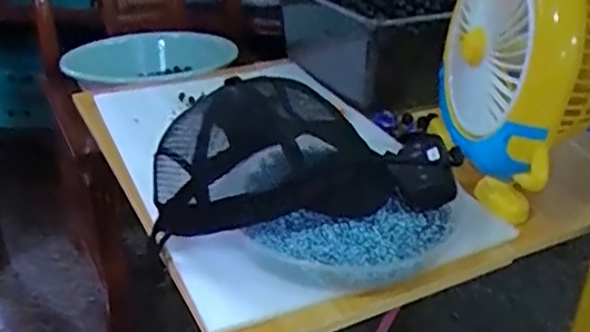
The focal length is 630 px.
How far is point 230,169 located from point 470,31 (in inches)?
11.58

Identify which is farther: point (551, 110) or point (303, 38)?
point (303, 38)

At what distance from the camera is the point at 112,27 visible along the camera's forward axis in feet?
3.843

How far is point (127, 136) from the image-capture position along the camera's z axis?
37.45 inches

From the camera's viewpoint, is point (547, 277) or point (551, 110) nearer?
point (551, 110)

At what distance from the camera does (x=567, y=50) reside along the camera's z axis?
0.558 metres

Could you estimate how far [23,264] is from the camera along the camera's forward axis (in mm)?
1348

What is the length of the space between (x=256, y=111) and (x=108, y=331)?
704 millimetres

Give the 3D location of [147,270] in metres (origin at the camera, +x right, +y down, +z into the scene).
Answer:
(-0.269, 0.190, 1.143)

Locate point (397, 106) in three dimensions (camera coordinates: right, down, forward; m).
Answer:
(0.141, -0.081, 0.857)

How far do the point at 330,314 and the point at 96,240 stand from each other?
69.9 cm

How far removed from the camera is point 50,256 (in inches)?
52.56

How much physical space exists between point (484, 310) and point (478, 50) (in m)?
0.669

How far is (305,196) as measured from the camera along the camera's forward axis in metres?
0.573

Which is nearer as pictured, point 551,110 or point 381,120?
point 551,110

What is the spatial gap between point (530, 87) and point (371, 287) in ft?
0.786

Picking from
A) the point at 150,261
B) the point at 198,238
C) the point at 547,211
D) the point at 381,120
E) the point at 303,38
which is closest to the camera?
the point at 198,238

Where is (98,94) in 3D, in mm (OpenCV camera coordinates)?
(-269, -98, 859)

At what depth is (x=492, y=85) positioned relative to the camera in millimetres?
640

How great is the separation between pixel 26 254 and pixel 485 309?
0.982 m

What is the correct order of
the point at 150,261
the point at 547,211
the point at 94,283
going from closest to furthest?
the point at 547,211 → the point at 150,261 → the point at 94,283

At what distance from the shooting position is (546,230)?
638 millimetres

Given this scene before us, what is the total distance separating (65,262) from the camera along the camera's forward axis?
4.374ft
